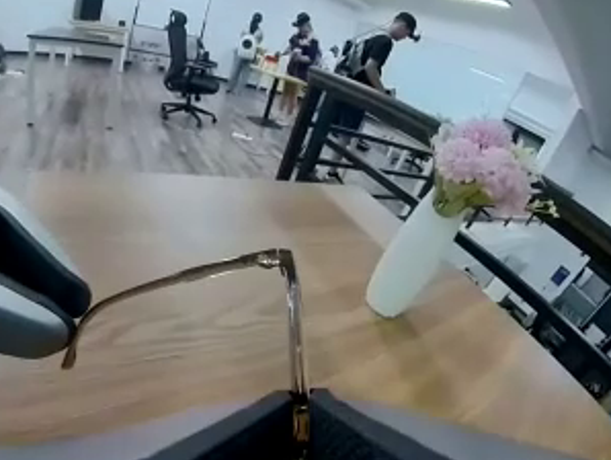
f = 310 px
How much jaw opening does the vase require? Measure in centimeters.
Answer:
About 7.1 cm, judging by the image.
What distance separates the vase from the camera? Measure in centimeters.
Answer:
The vase sits about 39.3 cm away.
